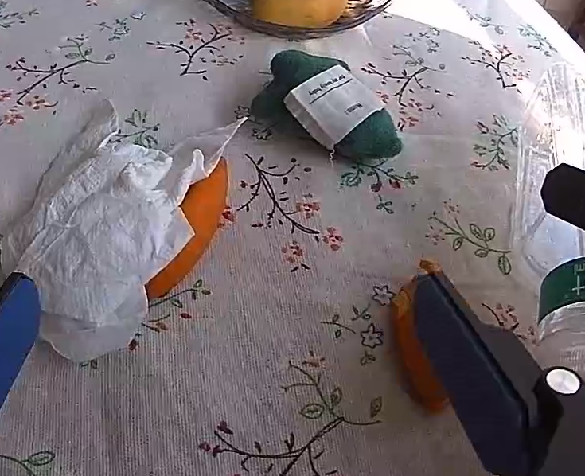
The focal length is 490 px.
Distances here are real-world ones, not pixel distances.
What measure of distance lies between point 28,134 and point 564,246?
0.226 meters

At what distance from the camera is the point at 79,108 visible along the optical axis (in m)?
0.208

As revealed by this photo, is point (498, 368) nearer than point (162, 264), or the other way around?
point (498, 368)

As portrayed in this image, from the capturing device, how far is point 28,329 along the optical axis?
0.097 meters

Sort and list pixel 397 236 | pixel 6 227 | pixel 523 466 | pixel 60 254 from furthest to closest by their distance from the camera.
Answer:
pixel 397 236
pixel 6 227
pixel 60 254
pixel 523 466

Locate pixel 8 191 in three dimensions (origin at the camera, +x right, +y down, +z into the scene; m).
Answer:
(-0.114, -0.015, 0.175)

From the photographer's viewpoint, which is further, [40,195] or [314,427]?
[40,195]

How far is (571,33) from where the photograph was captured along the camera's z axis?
1.197 m

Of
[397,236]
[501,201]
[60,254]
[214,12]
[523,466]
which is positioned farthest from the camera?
[214,12]

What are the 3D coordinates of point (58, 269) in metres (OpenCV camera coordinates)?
(-0.072, 0.012, 0.142)

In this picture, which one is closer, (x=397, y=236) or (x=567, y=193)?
(x=567, y=193)

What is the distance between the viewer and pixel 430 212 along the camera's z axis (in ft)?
0.686

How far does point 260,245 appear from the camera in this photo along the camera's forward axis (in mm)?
186

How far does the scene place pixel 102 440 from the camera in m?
0.133

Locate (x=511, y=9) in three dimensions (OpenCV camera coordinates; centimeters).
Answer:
(19.0, -17.8, 34.8)

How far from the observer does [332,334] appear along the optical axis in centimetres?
17.0

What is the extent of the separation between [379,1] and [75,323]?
26.8 centimetres

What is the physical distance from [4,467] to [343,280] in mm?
133

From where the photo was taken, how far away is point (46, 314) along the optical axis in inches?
5.59

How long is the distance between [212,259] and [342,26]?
0.170m

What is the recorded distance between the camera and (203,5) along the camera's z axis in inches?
10.68

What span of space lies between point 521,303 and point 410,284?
0.174 ft

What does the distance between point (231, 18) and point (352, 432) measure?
232mm
